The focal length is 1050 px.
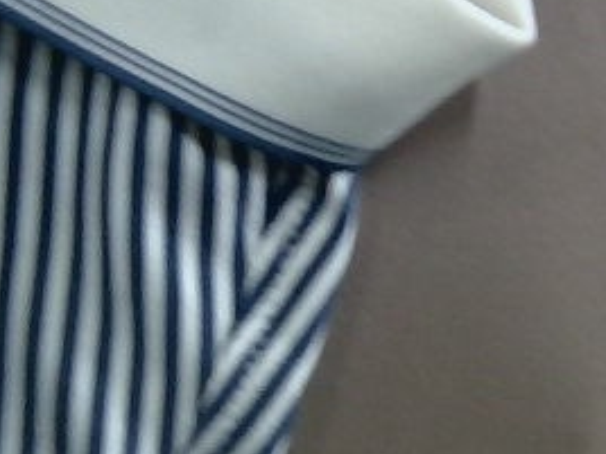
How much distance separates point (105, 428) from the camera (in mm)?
180

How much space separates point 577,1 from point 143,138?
0.287 feet

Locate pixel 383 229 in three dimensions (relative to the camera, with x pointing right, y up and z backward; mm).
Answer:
(15, 0, -194)

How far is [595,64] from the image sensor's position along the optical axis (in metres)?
0.201

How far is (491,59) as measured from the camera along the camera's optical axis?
18.1 centimetres

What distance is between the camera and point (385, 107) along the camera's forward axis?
0.599 ft

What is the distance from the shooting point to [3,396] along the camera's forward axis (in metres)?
0.180

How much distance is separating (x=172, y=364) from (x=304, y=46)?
6.0 cm

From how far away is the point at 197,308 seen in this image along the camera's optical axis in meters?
0.184

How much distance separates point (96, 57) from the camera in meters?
0.183

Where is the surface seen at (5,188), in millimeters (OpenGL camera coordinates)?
(-51, 7, -184)

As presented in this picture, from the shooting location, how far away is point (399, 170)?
19.6cm

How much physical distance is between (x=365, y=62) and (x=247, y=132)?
0.024 metres

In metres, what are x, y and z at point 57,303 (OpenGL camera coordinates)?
(-0.042, -0.013, -0.183)

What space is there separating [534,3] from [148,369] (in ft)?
0.329

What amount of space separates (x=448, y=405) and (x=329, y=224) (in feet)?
0.133

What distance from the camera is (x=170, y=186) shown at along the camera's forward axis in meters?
0.184
